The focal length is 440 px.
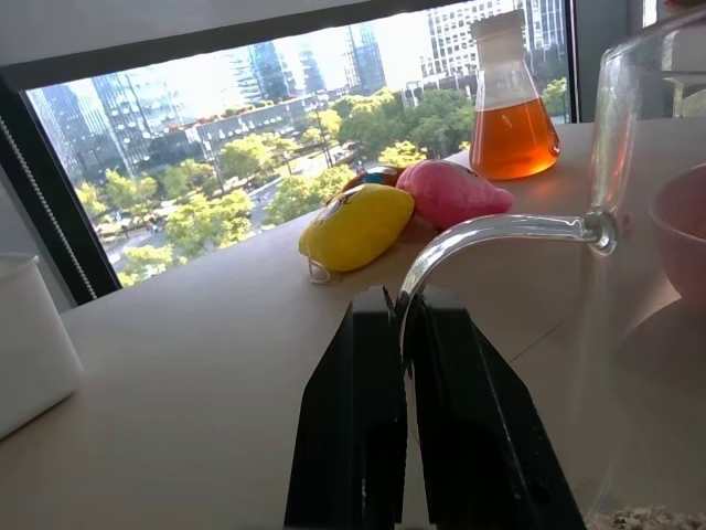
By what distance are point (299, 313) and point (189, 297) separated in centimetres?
15.3

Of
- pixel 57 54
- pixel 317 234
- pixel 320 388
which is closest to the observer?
pixel 320 388

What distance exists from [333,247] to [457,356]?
0.314m

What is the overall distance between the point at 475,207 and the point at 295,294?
0.587ft

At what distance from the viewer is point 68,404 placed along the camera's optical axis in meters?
0.318

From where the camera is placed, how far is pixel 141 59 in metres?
0.642

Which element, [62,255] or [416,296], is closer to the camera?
[416,296]

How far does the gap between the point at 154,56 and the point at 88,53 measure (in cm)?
9.7

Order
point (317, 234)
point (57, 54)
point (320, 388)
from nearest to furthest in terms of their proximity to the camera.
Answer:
point (320, 388), point (317, 234), point (57, 54)

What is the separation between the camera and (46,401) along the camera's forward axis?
29.8 cm

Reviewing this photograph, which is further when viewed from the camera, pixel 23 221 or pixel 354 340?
pixel 23 221

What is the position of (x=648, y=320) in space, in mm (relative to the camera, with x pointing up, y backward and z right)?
(-25, -201, 133)

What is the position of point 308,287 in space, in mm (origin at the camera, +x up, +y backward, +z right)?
(-20, -390, -42)

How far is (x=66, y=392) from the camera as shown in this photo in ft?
1.014

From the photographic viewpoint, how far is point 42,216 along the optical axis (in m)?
0.630

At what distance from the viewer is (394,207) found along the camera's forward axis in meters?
0.389

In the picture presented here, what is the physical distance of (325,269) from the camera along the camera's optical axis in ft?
1.336

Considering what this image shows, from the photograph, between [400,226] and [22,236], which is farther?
[22,236]

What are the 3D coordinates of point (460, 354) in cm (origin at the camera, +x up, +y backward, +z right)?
(-1.4, -7.1, 1.7)

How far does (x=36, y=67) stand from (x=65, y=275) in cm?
28.6

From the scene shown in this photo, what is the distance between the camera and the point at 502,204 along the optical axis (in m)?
0.410

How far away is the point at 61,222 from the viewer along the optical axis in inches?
25.33
